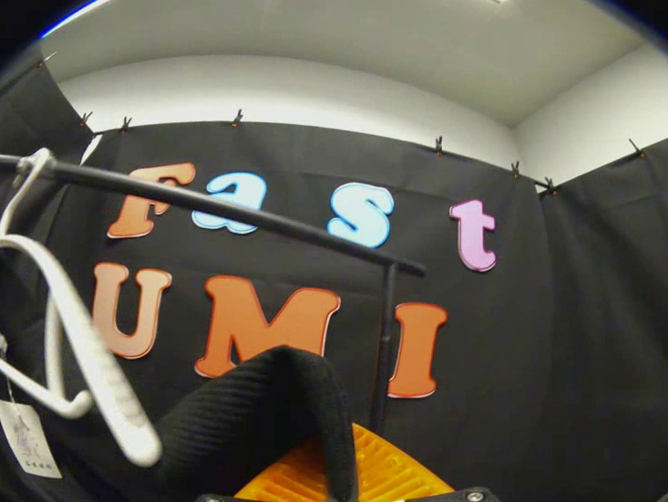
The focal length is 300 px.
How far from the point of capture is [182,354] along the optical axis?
669mm

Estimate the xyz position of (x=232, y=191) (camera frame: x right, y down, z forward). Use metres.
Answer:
(-0.329, -0.229, 0.901)

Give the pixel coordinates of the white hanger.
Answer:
(60, 335)

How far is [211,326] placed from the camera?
71.0cm

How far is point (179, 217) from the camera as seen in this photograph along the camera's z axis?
84.6 cm

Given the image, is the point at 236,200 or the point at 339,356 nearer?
the point at 339,356

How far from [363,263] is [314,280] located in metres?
0.151

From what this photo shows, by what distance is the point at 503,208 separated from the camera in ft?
3.186

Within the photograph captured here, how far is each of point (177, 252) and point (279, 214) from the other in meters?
0.343

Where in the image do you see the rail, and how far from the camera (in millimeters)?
(206, 203), 227 millimeters

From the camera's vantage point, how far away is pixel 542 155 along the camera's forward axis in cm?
151.8

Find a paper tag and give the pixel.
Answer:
(28, 440)

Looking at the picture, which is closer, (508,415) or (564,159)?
(508,415)

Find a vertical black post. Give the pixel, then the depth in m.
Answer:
[385, 338], 0.310 m

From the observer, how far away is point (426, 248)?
0.856 m

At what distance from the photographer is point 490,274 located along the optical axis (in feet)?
2.787

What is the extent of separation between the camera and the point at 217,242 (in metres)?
0.824

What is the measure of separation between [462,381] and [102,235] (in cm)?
130.1

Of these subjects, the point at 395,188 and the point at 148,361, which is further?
the point at 395,188

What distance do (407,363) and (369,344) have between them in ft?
0.406

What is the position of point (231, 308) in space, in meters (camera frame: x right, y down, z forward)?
(-0.281, 0.173, 0.742)
